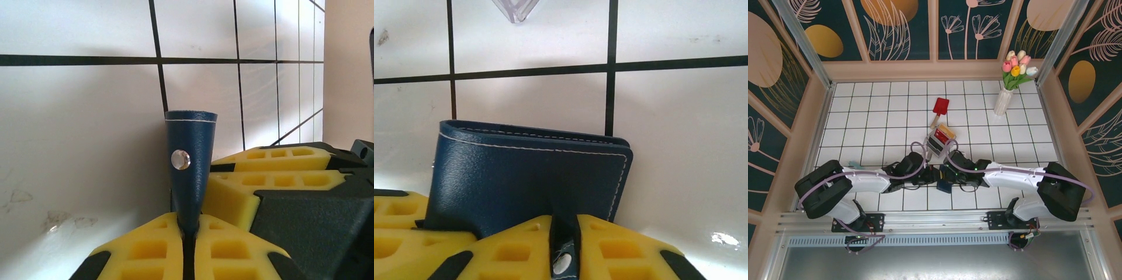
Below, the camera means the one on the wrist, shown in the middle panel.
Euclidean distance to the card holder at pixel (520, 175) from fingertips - 3cm
